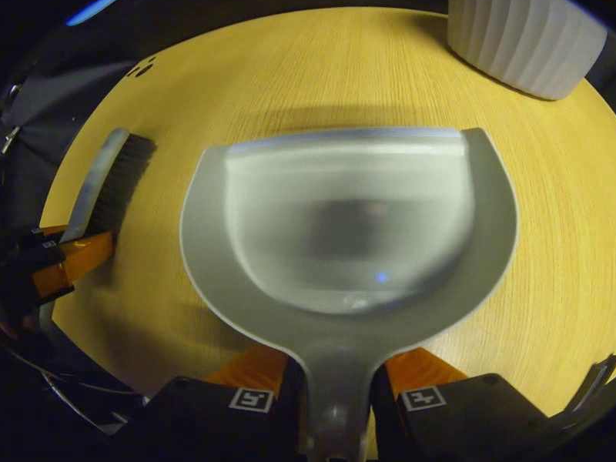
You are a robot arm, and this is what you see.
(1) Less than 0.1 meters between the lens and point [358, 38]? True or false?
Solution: False.
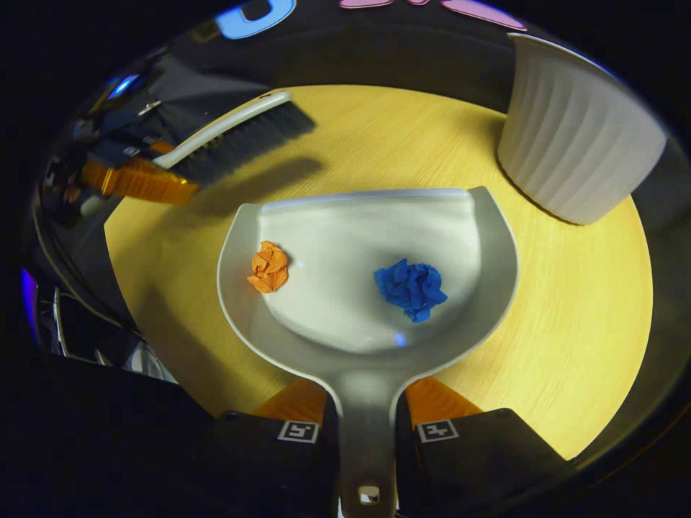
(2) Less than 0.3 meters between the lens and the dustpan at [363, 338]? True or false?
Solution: True.
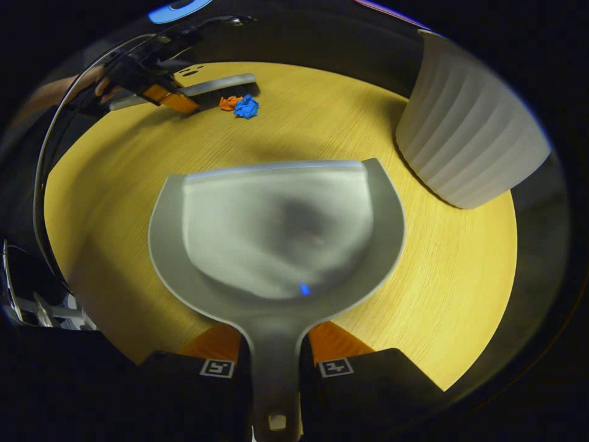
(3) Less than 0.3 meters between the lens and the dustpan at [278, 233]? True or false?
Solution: True.
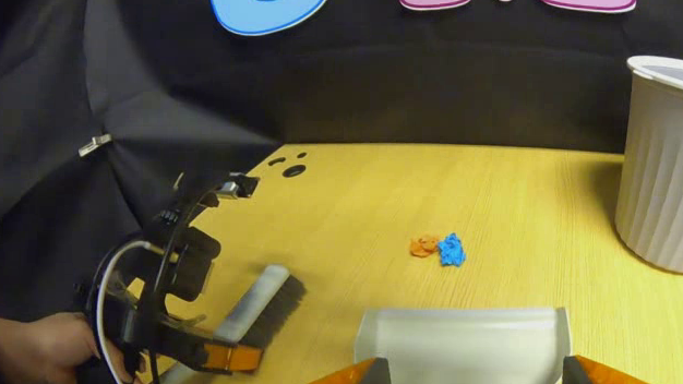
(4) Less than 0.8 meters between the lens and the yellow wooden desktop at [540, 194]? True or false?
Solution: True.
